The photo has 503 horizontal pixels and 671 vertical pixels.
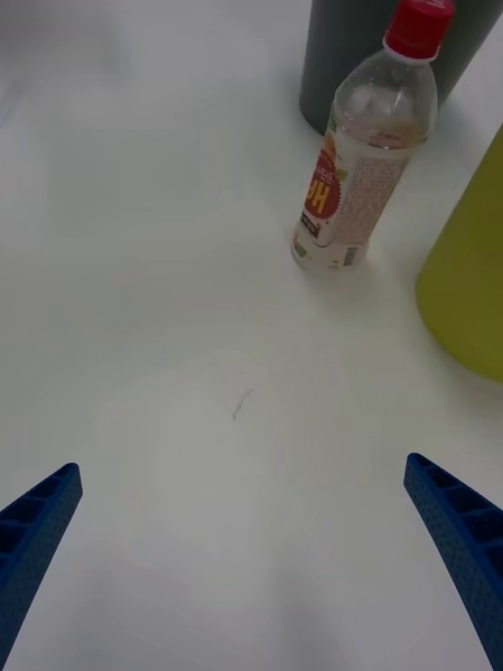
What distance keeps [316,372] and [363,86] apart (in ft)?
0.654

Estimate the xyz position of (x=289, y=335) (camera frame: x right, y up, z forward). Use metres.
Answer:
(0.031, 0.000, 0.367)

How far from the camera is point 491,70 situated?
61.5 cm

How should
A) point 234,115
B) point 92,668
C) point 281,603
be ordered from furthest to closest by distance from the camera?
point 234,115
point 281,603
point 92,668

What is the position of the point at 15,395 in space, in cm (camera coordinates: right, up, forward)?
(-16.5, -4.2, 30.1)

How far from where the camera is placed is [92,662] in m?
0.233

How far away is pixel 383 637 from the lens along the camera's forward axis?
265 millimetres

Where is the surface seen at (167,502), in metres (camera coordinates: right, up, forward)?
(-0.055, -0.109, 0.284)

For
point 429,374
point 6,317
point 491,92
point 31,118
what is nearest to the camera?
point 6,317

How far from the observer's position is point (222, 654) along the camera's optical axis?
9.69 inches

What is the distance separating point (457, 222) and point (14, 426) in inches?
13.85

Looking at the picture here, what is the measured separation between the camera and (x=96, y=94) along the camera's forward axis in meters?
0.481

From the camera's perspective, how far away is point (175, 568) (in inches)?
10.41

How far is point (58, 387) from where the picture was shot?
0.310 meters

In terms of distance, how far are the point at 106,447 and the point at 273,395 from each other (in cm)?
12.6

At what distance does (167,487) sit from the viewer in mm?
288

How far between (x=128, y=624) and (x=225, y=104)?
19.99 inches

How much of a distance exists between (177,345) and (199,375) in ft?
0.101

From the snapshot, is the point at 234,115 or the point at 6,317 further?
the point at 234,115

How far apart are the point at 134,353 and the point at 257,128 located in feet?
1.015

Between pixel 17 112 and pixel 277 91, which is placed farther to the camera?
pixel 277 91

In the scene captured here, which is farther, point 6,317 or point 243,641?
point 6,317

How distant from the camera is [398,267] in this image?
422 mm
